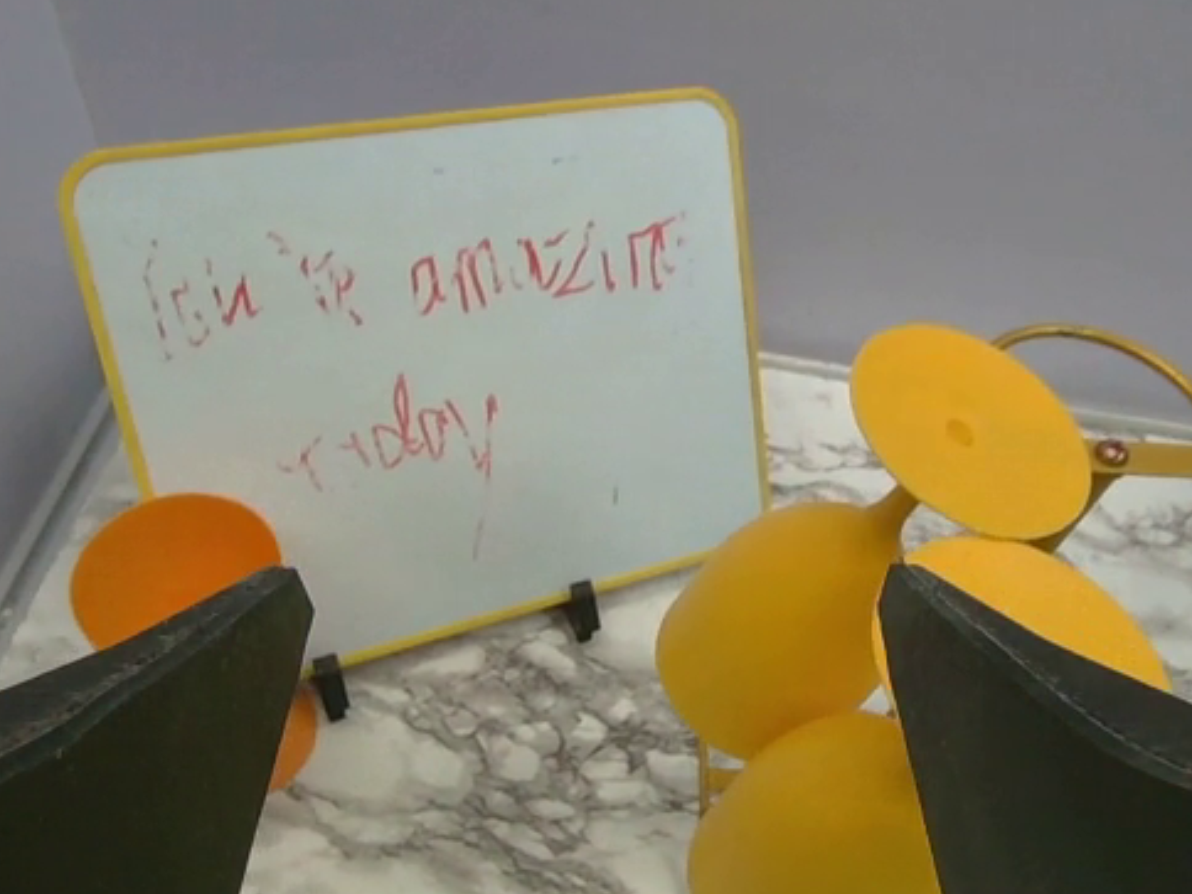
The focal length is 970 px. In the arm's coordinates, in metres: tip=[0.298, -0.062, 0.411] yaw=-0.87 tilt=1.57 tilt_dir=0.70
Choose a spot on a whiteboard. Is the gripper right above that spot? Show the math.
Whiteboard: at (451, 343)
Going straight down, the gripper lands: below the picture
Gap right in the picture: about -0.052 m
Gap up in the picture: about 0.301 m
Picture right, in the arm's axes = (cos(yaw), sin(yaw)) = (cos(-0.87), sin(-0.87)) = (0.645, -0.764)
Picture up, in the arm's axes = (-sin(yaw), cos(yaw)) = (0.764, 0.645)
Move = gap right * picture right + gap up * picture up = -0.052 * (0.645, -0.764) + 0.301 * (0.764, 0.645) = (0.196, 0.234) m
New position = tip + move = (0.298, -0.062) + (0.196, 0.234) = (0.494, 0.172) m
Length of the move = sqrt(0.196^2 + 0.234^2) = 0.305 m
Lined up (within 0.02 m)? 0.305 >= 0.02, so no
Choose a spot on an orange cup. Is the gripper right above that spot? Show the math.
Orange cup: at (173, 550)
Going straight down, the gripper lands: below the picture
Gap right in the picture: about -0.161 m
Gap up in the picture: about 0.170 m
Picture right, in the arm's axes = (cos(yaw), sin(yaw)) = (cos(-0.87), sin(-0.87)) = (0.645, -0.764)
Picture up, in the arm's axes = (-sin(yaw), cos(yaw)) = (0.764, 0.645)
Move = gap right * picture right + gap up * picture up = -0.161 * (0.645, -0.764) + 0.170 * (0.764, 0.645) = (0.026, 0.233) m
New position = tip + move = (0.298, -0.062) + (0.026, 0.233) = (0.324, 0.171) m
Length of the move = sqrt(0.026^2 + 0.233^2) = 0.234 m
Lined up (within 0.02 m)? 0.234 >= 0.02, so no
